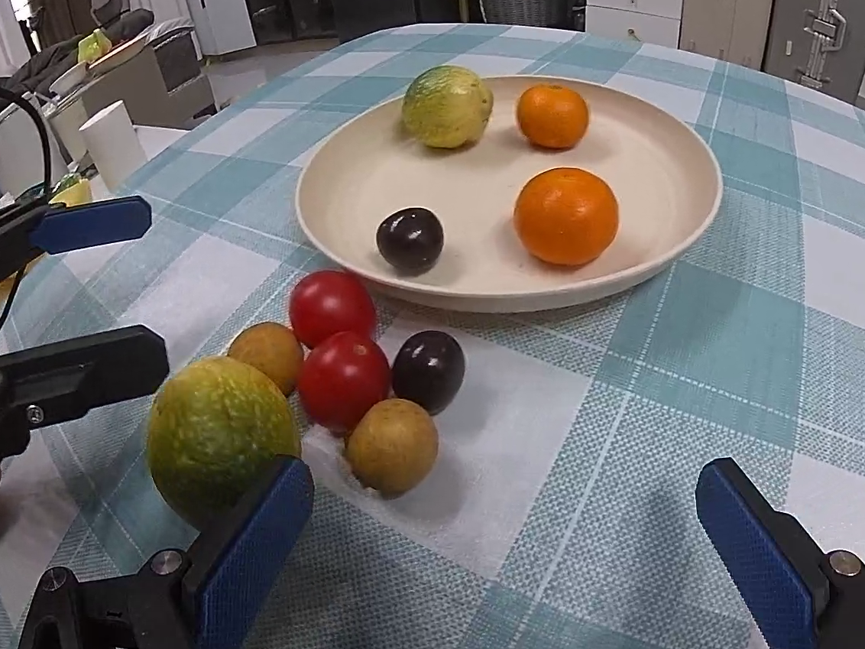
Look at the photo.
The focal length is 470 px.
With y measured upward from the image's bottom edge, which of the green-yellow citrus @ (448,108) or the dark plum comes first when sorting by y ascending?

The dark plum.

Suppose the picture is mirrored left-to-right. Is the large yellow-green citrus @ (219,439) then to the left or right of the dark plum?

Right.

Which direction, right or left from the camera's perspective, does the green-yellow citrus @ (448,108) travel if someone pushes it directly toward the large yellow-green citrus @ (219,439)?

Left.

Which vertical edge of the frame is the closest one to the cream plate @ (649,163), right or left?

Right.

If two balls were rolled at equal speed straight from the camera, one to the dark plum and one to the large yellow-green citrus @ (219,439), which object would be hit first, the dark plum or the large yellow-green citrus @ (219,439)?

The large yellow-green citrus.

Which of the green-yellow citrus @ (448,108) or the dark plum has the larger y coordinate if y increases downward in the image?

The dark plum.

